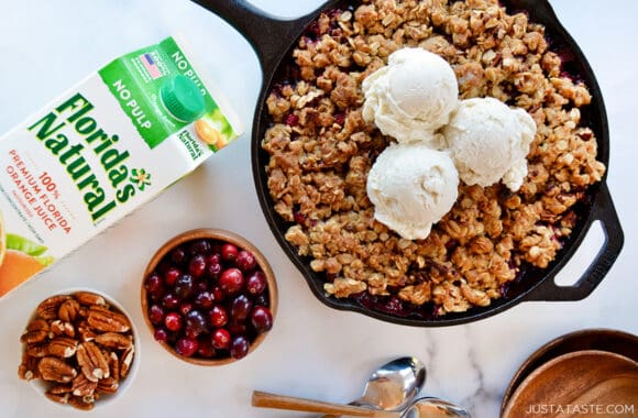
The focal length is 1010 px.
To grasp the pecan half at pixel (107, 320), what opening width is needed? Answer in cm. 1.8 cm
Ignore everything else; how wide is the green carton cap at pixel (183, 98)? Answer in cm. 3.5 cm
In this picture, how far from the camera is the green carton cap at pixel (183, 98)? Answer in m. 0.747 m
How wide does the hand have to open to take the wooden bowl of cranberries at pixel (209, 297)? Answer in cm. 11.2 cm
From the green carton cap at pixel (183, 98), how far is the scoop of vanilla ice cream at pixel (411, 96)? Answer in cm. 16.8 cm
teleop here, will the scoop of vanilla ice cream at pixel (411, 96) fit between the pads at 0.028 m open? No
